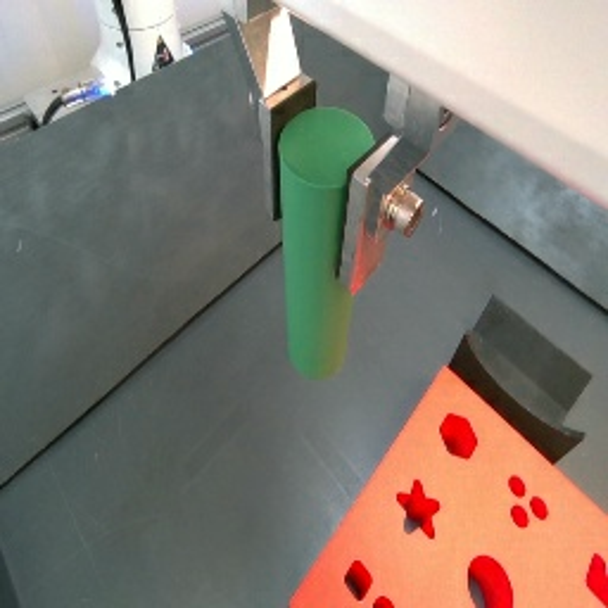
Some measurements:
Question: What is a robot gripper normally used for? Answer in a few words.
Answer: Grasping and moving objects

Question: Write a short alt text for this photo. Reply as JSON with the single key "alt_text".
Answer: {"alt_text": "A robot gripper holds a green cylinder above a dark grey surface, near an orange board with shaped holes."}

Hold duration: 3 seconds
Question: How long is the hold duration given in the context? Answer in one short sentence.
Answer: The hold duration is 3 seconds.

Question: What distance is point 518,473 from the camera at (mm)?
Answer: 331

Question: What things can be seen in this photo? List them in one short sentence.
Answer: There is a metal gripper, a green cylinder, an orange board with shaped holes, a dark curved piece, grey panels and part of a white machine.

